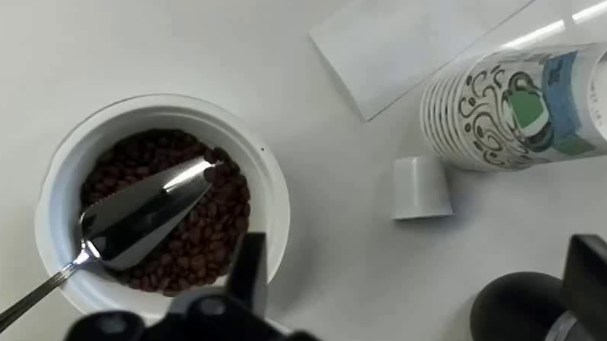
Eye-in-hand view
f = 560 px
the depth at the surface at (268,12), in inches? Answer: around 16.6 inches
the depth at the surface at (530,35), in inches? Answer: around 18.6 inches
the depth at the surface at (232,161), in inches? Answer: around 15.6 inches
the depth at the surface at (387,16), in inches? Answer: around 17.4 inches
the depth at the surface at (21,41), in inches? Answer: around 15.1 inches
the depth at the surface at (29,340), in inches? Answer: around 15.2 inches
